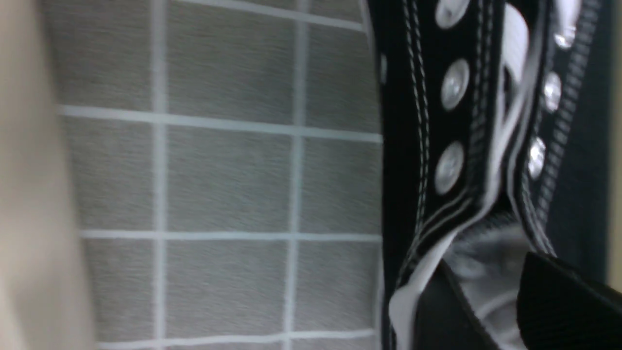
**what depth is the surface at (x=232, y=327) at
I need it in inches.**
6.5 in

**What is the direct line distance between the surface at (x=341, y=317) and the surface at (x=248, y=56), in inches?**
4.3 in

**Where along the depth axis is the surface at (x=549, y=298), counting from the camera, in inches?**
4.0 in

